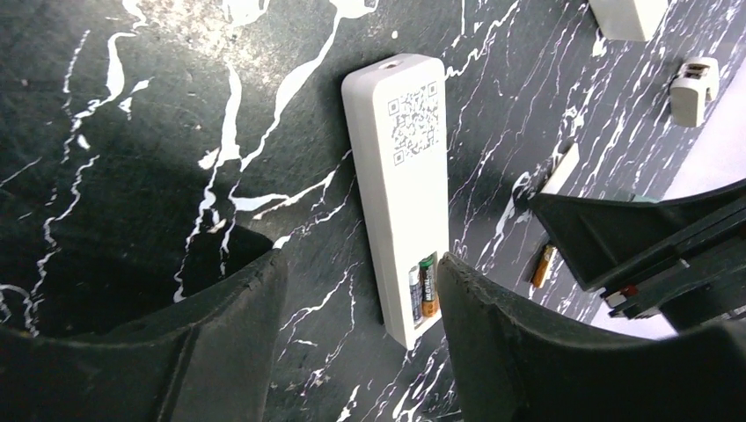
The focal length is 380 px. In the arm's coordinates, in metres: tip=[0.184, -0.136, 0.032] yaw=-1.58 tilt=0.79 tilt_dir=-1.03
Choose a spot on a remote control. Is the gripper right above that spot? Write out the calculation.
Remote control: pixel (399, 176)
Spot straight below the gripper: (328, 238)
Offset right in the picture ≈ 0.020 m
Offset up in the picture ≈ 0.031 m
Picture right, in the arm's axes = (cos(yaw), sin(yaw)) = (cos(-1.58), sin(-1.58)) = (-0.009, -1.000)
Picture up, in the arm's axes = (-sin(yaw), cos(yaw)) = (1.000, -0.009)
Move = offset right × picture right + offset up × picture up = 0.020 × (-0.009, -1.000) + 0.031 × (1.000, -0.009) = (0.031, -0.020) m
Goal = tip + move = (0.184, -0.136) + (0.031, -0.020) = (0.215, -0.156) m
Length of the move = √(0.031² + (-0.020)²) = 0.037 m
Lined up (within 0.02 m)? 0.037 ≥ 0.02, so no
